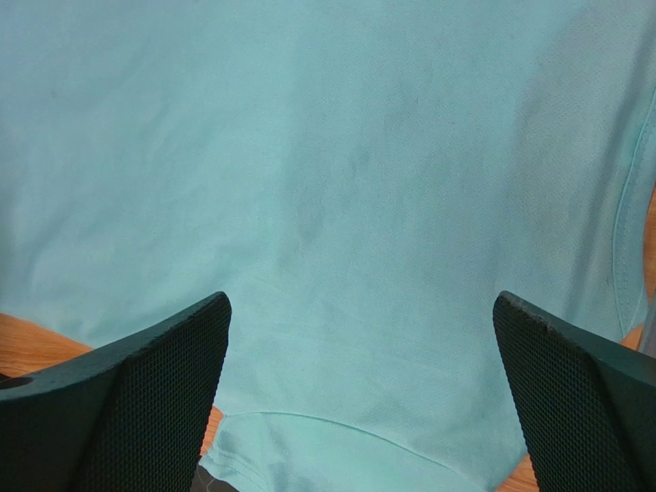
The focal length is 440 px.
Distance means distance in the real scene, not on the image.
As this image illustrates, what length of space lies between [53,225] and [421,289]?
0.955ft

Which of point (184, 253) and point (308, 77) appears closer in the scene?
point (308, 77)

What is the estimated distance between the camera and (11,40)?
348mm

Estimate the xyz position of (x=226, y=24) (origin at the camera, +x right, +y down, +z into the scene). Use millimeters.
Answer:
(-63, -138, 279)

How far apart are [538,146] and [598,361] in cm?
17.0

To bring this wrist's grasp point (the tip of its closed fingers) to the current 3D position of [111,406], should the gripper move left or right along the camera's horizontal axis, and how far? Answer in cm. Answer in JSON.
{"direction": "left", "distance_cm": 5.1}

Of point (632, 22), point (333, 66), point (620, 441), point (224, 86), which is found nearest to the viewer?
point (620, 441)

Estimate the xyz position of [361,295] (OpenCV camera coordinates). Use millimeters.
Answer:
(22, 30, 271)

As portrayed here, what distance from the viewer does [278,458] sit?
1.027 feet

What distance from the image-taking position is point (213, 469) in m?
0.336

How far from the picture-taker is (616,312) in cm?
21.8

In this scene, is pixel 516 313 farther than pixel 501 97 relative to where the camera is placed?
No

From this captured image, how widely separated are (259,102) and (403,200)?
110mm

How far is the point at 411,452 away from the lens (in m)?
0.274

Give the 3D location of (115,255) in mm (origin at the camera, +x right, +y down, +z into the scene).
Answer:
(-156, 7, 341)

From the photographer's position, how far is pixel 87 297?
0.358 meters

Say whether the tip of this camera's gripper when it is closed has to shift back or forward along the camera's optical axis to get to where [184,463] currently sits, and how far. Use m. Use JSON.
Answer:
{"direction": "back", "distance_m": 0.036}

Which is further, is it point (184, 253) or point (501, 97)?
point (184, 253)

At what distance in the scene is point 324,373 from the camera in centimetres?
28.9

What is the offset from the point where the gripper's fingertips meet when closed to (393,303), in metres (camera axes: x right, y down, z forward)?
(0.028, 0.018, 0.115)

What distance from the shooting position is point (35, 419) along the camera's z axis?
0.065 meters

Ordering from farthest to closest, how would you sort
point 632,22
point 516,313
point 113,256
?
point 113,256 > point 632,22 > point 516,313

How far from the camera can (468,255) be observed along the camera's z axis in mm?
243

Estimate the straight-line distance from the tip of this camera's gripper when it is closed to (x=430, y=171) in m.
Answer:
0.121

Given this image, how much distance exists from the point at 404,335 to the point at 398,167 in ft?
0.328

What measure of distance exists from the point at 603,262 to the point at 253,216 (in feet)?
0.678

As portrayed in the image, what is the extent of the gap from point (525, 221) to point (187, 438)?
192 mm
